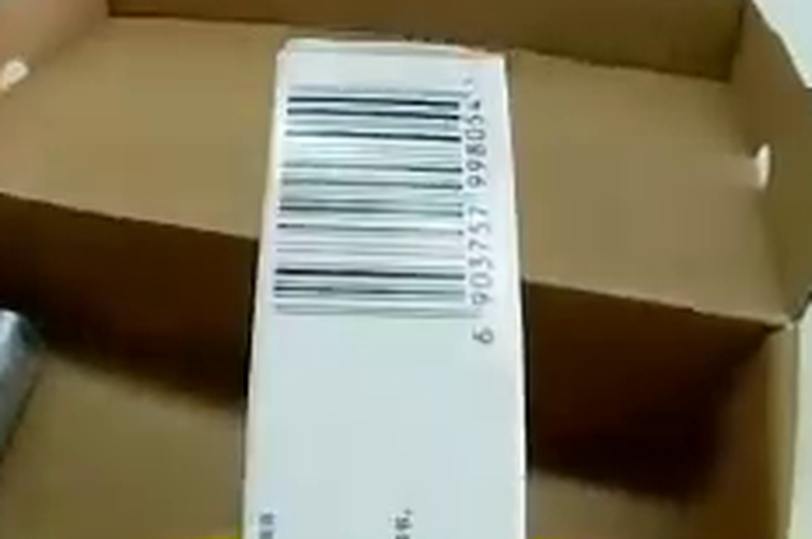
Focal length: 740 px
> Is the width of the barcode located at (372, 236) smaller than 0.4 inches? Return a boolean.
false
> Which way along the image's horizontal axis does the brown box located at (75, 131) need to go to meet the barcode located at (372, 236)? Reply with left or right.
right
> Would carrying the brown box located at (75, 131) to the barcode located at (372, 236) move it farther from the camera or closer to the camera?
closer
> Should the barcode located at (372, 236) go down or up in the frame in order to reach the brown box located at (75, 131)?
up
